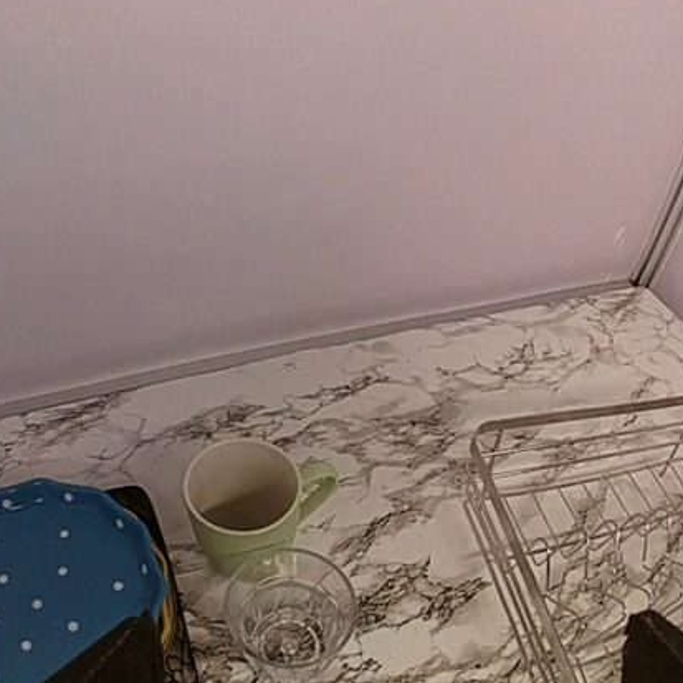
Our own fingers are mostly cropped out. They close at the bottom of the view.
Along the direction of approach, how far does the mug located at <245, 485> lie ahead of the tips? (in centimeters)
27.2 centimeters.
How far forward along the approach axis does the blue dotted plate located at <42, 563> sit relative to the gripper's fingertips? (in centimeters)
18.4 centimeters.
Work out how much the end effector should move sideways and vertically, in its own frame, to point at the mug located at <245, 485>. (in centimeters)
10.8 centimeters left; 16.4 centimeters down.
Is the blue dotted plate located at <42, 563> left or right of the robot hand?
Left.
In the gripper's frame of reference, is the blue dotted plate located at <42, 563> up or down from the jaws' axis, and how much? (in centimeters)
18.2 centimeters down.
